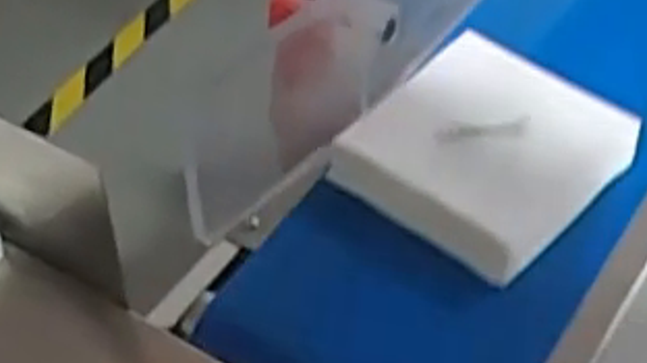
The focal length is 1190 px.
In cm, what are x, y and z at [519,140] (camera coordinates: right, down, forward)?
(10.5, -2.2, 63.9)

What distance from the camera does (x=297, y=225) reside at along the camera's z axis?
0.621m

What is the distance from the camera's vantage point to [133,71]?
1903 mm

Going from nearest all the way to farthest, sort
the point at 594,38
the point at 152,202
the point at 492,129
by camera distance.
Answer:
1. the point at 492,129
2. the point at 594,38
3. the point at 152,202

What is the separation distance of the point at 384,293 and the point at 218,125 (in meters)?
1.388

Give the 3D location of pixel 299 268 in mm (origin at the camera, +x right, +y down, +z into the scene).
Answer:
(-12, 42, 582)

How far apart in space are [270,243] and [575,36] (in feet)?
1.088

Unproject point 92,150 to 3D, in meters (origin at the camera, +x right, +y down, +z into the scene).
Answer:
(-0.377, -0.051, 1.928)

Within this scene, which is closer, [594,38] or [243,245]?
[243,245]

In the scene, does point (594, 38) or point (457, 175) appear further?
point (594, 38)

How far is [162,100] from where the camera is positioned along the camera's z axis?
6.286 ft

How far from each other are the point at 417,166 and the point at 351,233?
0.169ft

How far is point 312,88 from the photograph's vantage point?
2.099 ft

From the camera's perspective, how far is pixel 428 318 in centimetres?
57.9

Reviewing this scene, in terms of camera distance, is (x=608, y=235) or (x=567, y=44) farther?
(x=567, y=44)

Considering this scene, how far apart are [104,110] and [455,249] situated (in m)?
1.379

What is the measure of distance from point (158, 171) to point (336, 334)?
1426mm

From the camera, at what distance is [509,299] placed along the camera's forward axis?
598 millimetres

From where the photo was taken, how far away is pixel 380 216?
2.031 ft

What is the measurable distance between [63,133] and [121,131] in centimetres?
9.5

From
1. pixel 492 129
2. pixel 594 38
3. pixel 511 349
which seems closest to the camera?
pixel 511 349

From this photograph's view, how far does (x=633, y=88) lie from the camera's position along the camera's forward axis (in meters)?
0.832

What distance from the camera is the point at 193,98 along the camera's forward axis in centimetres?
192.0
